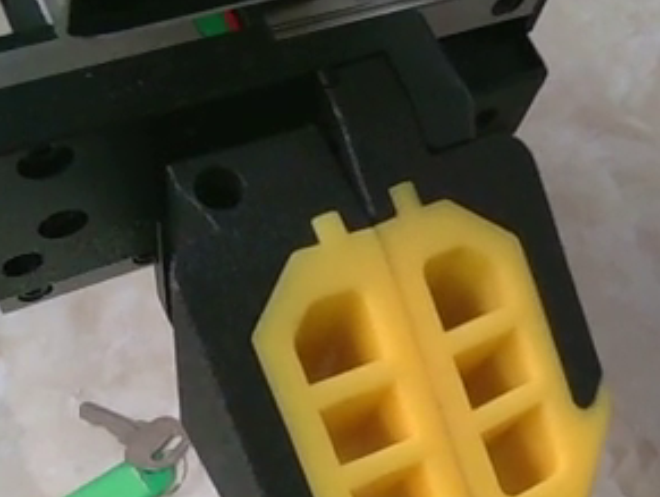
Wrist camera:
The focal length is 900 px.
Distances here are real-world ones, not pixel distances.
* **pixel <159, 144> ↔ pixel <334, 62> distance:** 2.5 centimetres
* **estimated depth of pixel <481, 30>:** 15.2 centimetres
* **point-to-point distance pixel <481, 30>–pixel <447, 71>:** 3.3 centimetres
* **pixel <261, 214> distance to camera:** 11.5 centimetres
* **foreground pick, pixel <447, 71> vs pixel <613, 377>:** pixel <447, 71>
